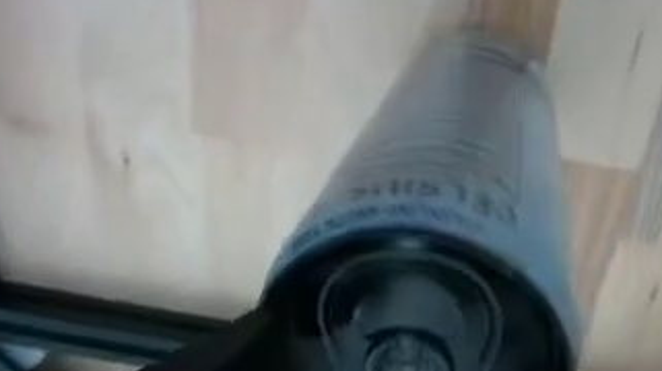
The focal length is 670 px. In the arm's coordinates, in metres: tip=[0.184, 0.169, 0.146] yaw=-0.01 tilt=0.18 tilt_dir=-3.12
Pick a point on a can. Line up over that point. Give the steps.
Can: at (429, 262)
Spot straight below the gripper: (496, 335)
Gap right in the image: about -0.009 m
Gap up in the image: about 0.016 m
Image right, in the arm's axes = (cos(yaw), sin(yaw)) = (cos(-0.01), sin(-0.01)) = (1.000, -0.010)
Image up, in the arm's axes = (-sin(yaw), cos(yaw)) = (0.010, 1.000)
Move = gap right * image right + gap up * image up = -0.009 * (1.000, -0.010) + 0.016 * (0.010, 1.000) = (-0.009, 0.016) m
Goal = tip + move = (0.184, 0.169) + (-0.009, 0.016) = (0.175, 0.185) m
Length of the move = sqrt((-0.009)^2 + 0.016^2) = 0.018 m
Already lined up (within 0.02 m)? 0.018 < 0.02, so yes
